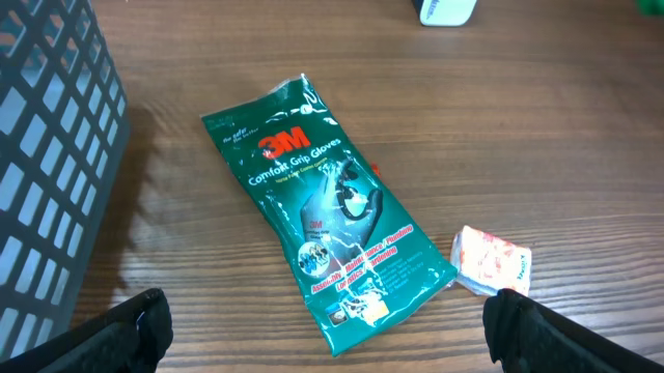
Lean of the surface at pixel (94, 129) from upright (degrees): 6 deg
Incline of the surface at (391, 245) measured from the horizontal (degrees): 5 deg
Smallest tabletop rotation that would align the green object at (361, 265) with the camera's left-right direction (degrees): 58 deg
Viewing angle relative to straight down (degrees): 30 deg
